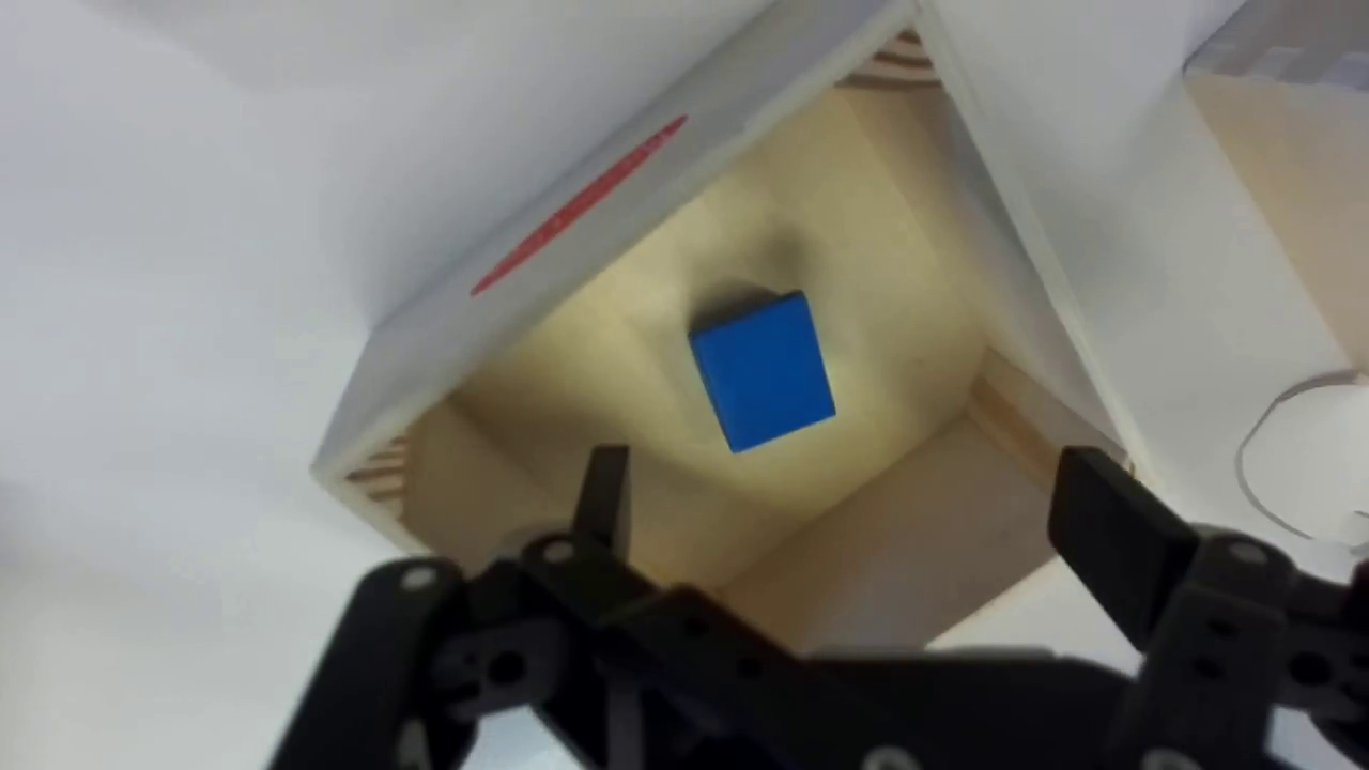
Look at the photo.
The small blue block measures 0.030 m across.
